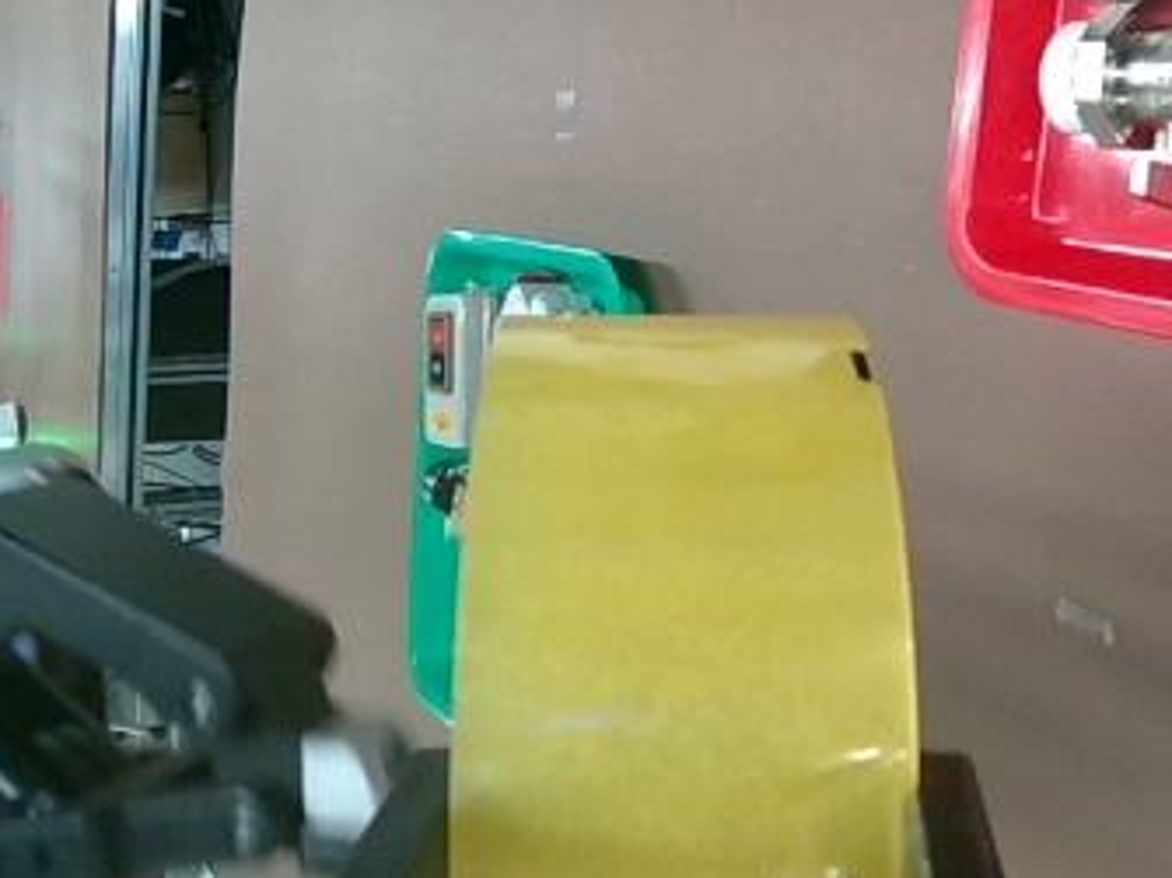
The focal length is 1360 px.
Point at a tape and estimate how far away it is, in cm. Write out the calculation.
Location: (683, 680)
Edges: (456, 732), (914, 732)
Size in the image = 914 − 456 = 458 px
Actual size ≈ 4.9 cm
Depth = focal length × actual size / size in the image = 1360 × 4.9 / 458 = 14.6 cm
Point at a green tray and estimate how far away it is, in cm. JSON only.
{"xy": [467, 260], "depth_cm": 90.7}
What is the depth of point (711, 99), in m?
0.712
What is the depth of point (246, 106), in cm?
135.9
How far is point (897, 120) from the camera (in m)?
0.600
